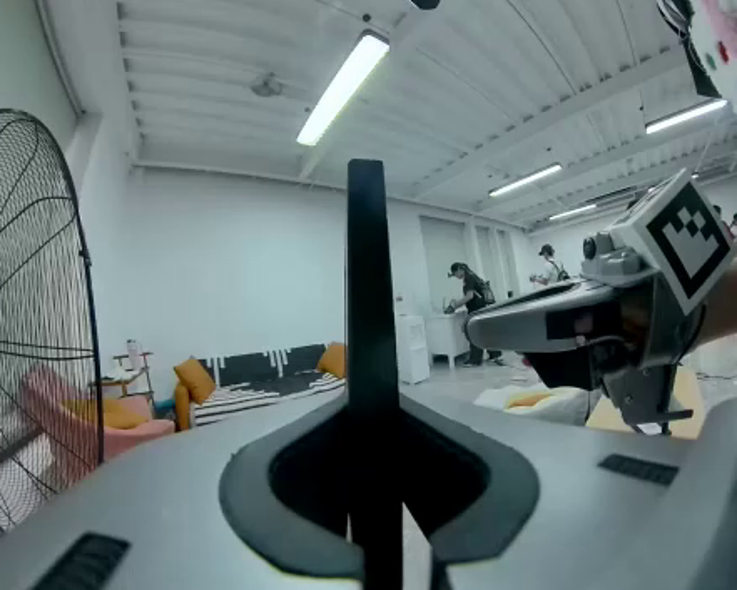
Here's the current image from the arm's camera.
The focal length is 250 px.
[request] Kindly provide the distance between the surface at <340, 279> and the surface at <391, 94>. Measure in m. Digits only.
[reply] 2.16
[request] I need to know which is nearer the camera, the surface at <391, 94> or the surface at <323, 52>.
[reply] surface at <323, 52>
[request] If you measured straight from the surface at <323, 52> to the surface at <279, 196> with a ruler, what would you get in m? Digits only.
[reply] 1.75
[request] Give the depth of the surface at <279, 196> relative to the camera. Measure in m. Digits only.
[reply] 2.82
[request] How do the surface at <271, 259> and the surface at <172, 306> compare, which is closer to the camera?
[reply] surface at <172, 306>
